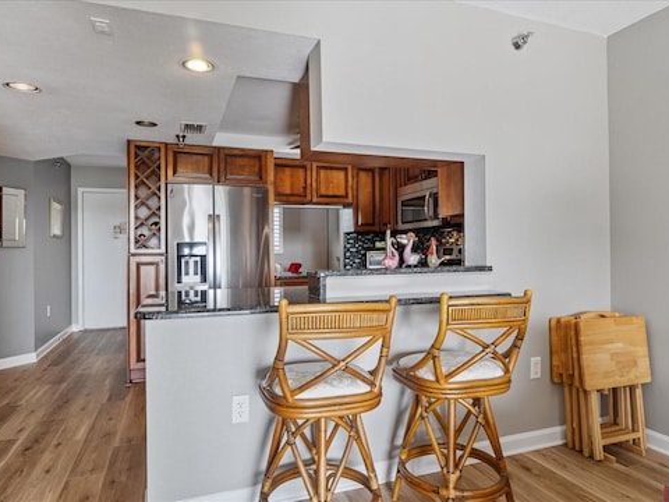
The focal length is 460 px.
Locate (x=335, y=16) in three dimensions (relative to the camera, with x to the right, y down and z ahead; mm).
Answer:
(4, -1110, 2176)

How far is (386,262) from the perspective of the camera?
2.50 metres

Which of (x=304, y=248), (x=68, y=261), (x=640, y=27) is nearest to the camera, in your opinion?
(x=640, y=27)

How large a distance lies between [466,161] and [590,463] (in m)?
1.72

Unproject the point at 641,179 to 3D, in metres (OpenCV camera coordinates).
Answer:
(1.73, -0.40, 2.57)

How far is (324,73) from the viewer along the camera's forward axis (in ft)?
7.12

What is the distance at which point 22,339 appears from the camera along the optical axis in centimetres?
467

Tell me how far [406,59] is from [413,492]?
81.9 inches

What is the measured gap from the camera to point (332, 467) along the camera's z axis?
2.04 meters

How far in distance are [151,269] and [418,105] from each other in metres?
2.95

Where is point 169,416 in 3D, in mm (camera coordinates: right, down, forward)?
(-680, 681, 1910)

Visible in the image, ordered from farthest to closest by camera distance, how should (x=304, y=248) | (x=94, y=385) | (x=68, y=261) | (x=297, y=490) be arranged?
1. (x=68, y=261)
2. (x=304, y=248)
3. (x=94, y=385)
4. (x=297, y=490)

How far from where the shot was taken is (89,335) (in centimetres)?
602

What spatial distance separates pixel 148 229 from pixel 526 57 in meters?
3.36

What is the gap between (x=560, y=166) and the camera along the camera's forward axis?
104 inches

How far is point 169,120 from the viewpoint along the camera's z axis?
3.42m

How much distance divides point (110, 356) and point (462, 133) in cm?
429

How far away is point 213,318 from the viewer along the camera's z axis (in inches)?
77.6

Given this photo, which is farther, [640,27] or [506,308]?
[640,27]

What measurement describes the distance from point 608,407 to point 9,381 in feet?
15.2

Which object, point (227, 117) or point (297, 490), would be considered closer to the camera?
point (297, 490)

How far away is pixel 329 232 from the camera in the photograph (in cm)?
490
